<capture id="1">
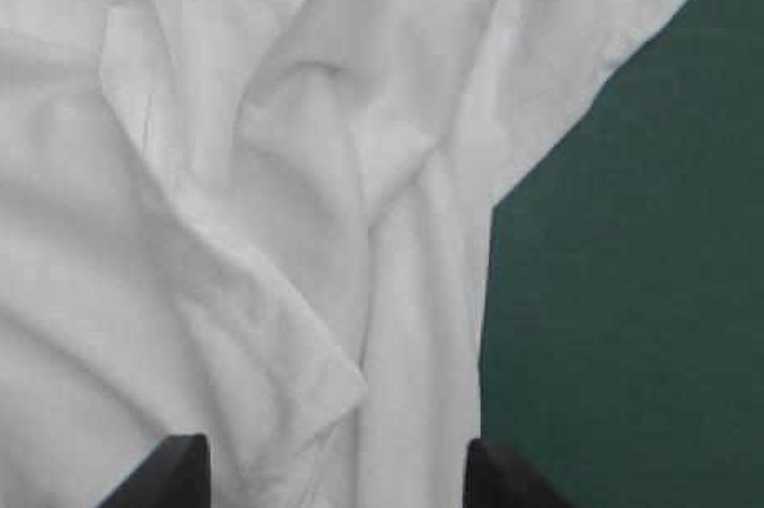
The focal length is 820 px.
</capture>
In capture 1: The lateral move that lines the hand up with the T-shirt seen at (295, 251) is 13 mm to the left.
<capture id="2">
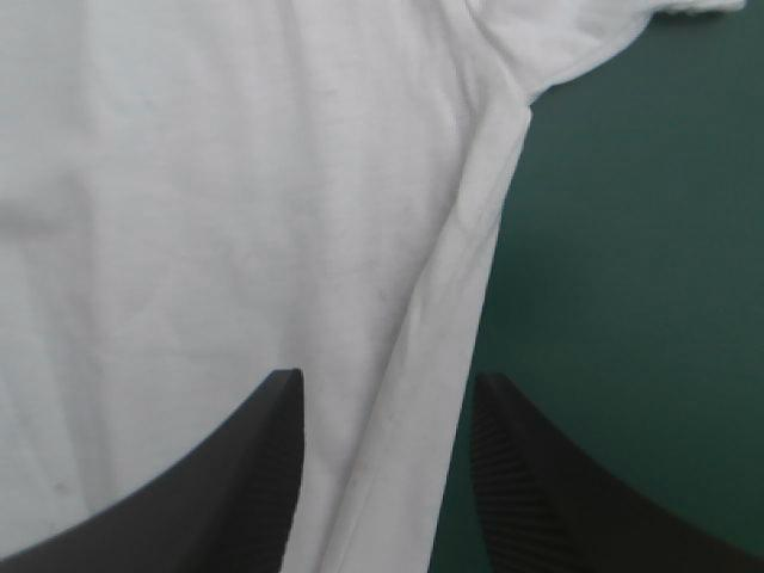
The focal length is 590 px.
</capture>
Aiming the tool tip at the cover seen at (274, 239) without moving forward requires 34 mm to the left and 14 mm up.
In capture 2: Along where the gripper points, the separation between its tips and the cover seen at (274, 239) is 71 mm.
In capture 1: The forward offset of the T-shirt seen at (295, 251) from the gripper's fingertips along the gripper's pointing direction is 191 mm.
